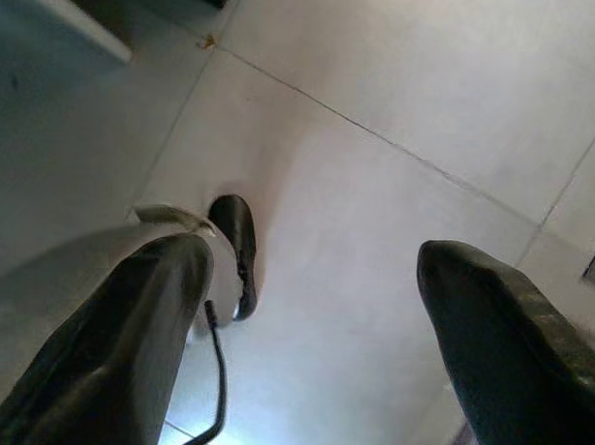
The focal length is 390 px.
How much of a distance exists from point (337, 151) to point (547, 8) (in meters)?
0.378

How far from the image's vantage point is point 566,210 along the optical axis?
634 millimetres

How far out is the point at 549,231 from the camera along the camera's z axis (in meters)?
0.643

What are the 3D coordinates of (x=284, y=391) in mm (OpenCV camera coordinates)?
(-23, 284, 661)

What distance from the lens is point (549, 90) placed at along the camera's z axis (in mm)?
608

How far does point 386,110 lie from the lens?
0.609m

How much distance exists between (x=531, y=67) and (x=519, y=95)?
44mm

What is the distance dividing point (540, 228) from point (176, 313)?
70.0cm

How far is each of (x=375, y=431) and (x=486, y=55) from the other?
0.633 metres

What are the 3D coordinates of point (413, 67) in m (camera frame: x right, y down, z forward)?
(0.176, -0.237, 0.597)

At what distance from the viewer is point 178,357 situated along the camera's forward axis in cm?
9.0

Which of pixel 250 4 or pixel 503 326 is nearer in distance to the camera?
pixel 503 326

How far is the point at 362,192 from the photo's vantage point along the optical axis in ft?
1.983

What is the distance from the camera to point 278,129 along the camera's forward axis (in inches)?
23.59

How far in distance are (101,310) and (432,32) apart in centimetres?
64.9

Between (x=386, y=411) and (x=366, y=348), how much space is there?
0.364 feet

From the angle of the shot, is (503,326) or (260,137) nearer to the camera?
(503,326)

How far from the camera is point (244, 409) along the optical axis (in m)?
0.669

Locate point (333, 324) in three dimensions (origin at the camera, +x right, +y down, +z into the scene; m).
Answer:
(0.059, 0.168, 0.646)

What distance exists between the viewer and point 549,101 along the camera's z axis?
2.003 ft
